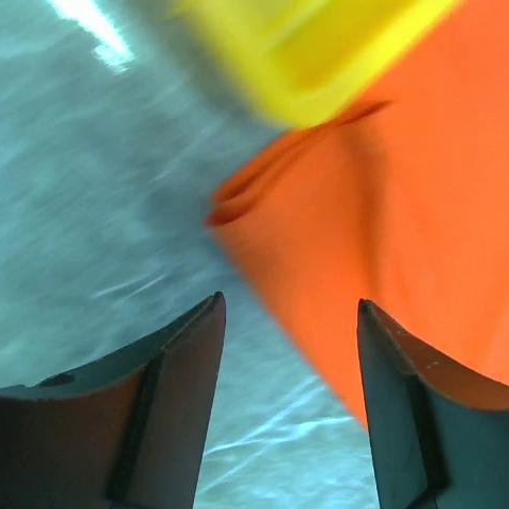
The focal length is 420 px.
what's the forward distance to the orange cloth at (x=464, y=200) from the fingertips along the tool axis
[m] About 0.130 m.
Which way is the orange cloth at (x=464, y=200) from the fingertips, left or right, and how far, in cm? 11.2 cm to the right.
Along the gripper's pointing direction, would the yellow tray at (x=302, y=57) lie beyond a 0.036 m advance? Yes.
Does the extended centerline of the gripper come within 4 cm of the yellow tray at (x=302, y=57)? No.
